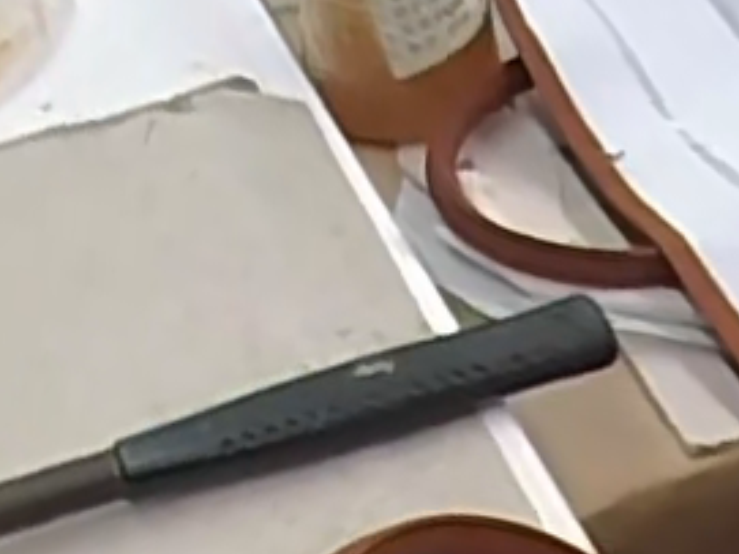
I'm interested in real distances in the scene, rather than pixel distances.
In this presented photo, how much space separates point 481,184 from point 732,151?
0.08 m

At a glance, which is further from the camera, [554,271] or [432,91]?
[432,91]

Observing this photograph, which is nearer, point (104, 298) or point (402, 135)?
point (104, 298)

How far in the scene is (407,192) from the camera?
20.38 inches

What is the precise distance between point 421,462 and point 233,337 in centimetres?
7.5

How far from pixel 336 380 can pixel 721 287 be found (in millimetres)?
120

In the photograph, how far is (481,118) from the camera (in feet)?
1.75

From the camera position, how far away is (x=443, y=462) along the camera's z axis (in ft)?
1.30

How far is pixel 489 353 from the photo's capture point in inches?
15.83

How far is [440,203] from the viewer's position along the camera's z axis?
0.49 m

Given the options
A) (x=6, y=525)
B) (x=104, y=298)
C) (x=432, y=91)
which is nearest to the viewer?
(x=6, y=525)

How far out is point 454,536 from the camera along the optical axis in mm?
320

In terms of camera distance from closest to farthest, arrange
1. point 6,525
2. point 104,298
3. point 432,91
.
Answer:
point 6,525 < point 104,298 < point 432,91

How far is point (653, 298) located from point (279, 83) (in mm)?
148

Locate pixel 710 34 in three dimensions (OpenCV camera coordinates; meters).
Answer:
(0.114, -0.081, 0.524)

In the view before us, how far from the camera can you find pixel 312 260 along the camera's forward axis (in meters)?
0.46

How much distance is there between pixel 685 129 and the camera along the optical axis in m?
0.50

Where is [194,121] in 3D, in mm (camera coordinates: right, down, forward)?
(-57, -50, 515)

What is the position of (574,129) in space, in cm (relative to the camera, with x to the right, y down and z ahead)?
(6.6, -4.7, 50.5)

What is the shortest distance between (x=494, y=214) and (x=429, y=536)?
0.19 metres

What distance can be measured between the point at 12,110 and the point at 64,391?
0.14m

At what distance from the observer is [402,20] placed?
1.649 feet
